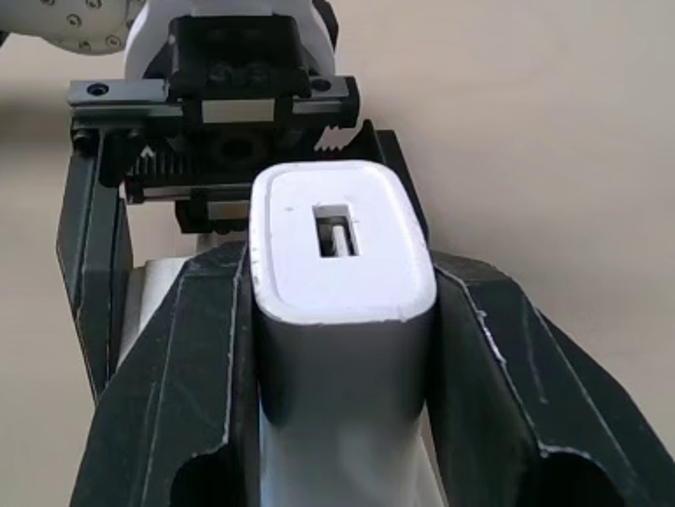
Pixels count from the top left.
How distant is pixel x=512, y=321 from the charger at x=341, y=288? Tell me briefly.
1.9 centimetres
Find the distance between the charger at x=341, y=288 and the camera. Tell me briefly.
Estimated at 8.2 centimetres.
I'd like to know the distance between pixel x=381, y=458 and pixel x=607, y=397. Tell me briefly.
roughly 3.5 centimetres
I want to know how far pixel x=298, y=464 is from the camera. Answer in a sentence.
It's roughly 9.3 centimetres from the lens.
